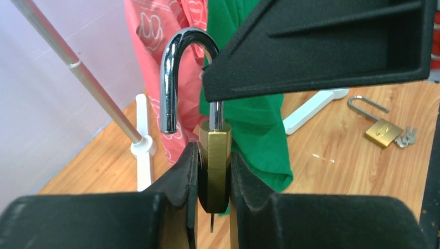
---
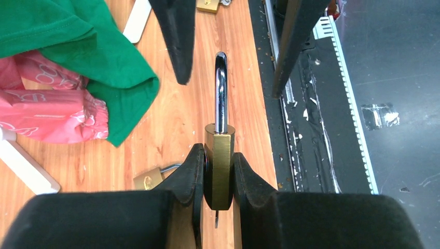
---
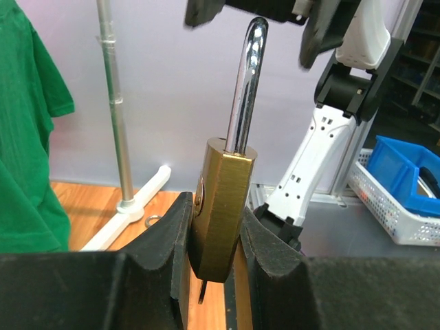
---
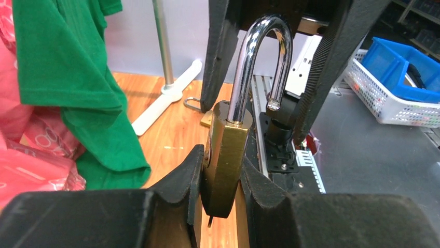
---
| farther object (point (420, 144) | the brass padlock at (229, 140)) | point (420, 144) |
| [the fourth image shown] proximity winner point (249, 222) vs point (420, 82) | point (249, 222) |
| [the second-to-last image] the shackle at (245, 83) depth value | 9.7 centimeters |
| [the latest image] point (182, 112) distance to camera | 59.6 centimeters |
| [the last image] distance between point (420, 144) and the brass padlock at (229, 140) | 75.8 centimeters |
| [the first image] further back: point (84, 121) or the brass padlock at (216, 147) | point (84, 121) |
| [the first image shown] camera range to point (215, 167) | 11.0 centimeters |
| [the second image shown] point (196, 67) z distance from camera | 45.3 centimeters |
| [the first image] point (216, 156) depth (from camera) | 10.9 centimeters |
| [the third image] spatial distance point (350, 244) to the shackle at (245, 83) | 67.1 centimeters |
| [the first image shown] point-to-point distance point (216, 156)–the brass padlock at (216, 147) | 0.4 centimeters |
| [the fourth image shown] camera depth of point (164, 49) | 53.7 centimeters |
